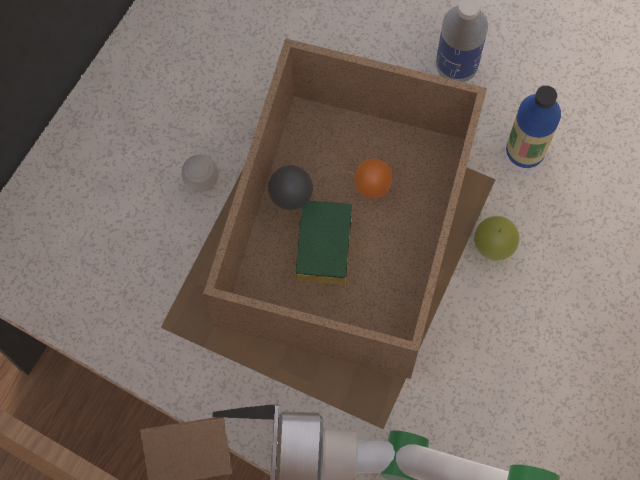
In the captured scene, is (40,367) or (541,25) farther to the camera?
(40,367)

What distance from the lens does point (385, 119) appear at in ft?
6.45

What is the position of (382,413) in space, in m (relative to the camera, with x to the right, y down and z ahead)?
(0.090, 0.251, 1.822)

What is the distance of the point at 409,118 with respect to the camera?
194.0 centimetres

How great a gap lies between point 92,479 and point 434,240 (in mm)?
795

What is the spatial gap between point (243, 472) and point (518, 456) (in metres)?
0.77

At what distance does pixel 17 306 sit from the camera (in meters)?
1.88

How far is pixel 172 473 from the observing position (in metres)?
1.68

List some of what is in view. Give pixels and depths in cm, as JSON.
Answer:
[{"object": "ball", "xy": [290, 187], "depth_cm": 182.9}]

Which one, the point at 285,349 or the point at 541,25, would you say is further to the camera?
the point at 541,25

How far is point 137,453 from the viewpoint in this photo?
2.44m

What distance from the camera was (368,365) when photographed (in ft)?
6.01

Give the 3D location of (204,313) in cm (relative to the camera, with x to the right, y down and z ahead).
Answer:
(-17.2, 10.9, 187.2)

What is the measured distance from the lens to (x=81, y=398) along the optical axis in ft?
8.12

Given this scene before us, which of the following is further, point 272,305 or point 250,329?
point 250,329

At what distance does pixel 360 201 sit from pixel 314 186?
74 mm

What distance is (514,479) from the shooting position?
4.564 ft

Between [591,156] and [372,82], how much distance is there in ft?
1.21
